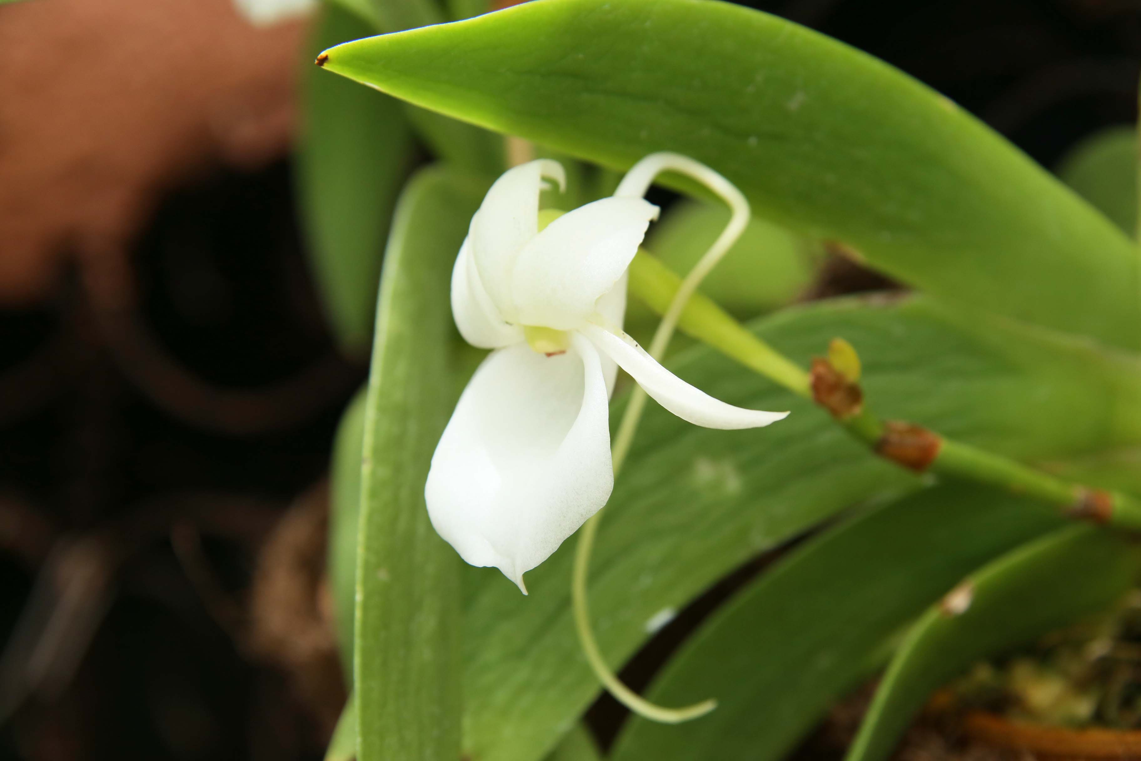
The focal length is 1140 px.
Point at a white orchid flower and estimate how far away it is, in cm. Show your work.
Pixel: (544, 370)
Opposite edges: (510, 579), (561, 168)
Span in pixels = sqrt((561 - 510)^2 + (579 - 168)^2) = 414 px
True span ≈ 3.9 cm
Distance from the camera = focal length * true span / span in pixels = 1140 * 3.9 / 414 = 10.7 cm
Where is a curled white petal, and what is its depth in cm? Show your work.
Pixel: (523, 457)
Opposite edges: (477, 564), (575, 335)
Span in pixels = sqrt((575 - 477)^2 + (564 - 335)^2) = 249 px
True span ≈ 2.3 cm
Distance from the camera = focal length * true span / span in pixels = 1140 * 2.3 / 249 = 10.5 cm
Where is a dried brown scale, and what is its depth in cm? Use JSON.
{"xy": [908, 445], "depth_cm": 13.6}
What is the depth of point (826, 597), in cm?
16.7
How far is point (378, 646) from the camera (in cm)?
12.1
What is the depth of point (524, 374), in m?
0.11
